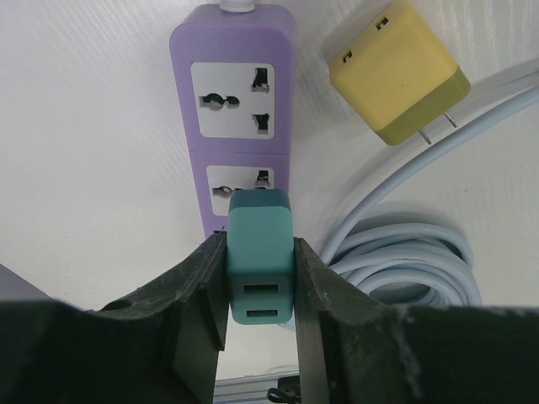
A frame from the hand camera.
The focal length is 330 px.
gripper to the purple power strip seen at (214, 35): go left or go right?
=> Left
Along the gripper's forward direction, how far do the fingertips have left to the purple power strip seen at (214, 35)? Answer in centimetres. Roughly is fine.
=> 5 centimetres
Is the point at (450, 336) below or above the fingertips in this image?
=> Below
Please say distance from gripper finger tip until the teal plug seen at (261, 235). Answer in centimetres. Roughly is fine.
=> 2 centimetres
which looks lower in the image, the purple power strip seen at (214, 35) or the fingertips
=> The fingertips
